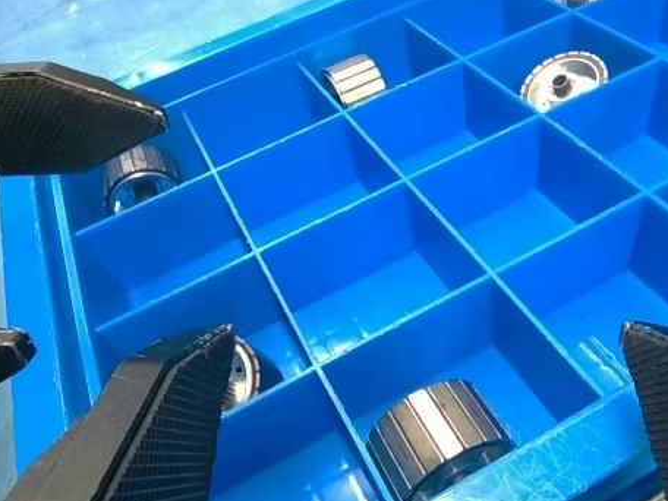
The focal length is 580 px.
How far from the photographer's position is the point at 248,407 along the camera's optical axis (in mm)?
157

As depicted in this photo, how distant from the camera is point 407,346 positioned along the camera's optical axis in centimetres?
17.2

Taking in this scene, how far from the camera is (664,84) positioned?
22.3 cm

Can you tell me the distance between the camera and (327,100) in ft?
0.82

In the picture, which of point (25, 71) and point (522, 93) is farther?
point (522, 93)

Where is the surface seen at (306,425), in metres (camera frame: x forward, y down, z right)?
(0.174, 0.053, -0.008)

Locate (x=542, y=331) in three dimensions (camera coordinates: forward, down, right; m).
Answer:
(0.156, 0.022, 0.057)

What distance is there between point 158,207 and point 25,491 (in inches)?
6.72

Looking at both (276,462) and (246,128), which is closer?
(276,462)

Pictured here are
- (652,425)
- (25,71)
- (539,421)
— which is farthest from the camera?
(539,421)

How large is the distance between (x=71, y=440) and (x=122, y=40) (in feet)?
1.50

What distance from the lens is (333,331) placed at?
211 mm

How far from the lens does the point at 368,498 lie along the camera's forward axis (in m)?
0.17

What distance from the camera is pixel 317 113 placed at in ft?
0.88

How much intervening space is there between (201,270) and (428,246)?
9.5 centimetres

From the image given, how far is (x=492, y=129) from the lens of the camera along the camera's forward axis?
24.6 centimetres

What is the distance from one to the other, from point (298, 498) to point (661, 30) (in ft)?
0.88
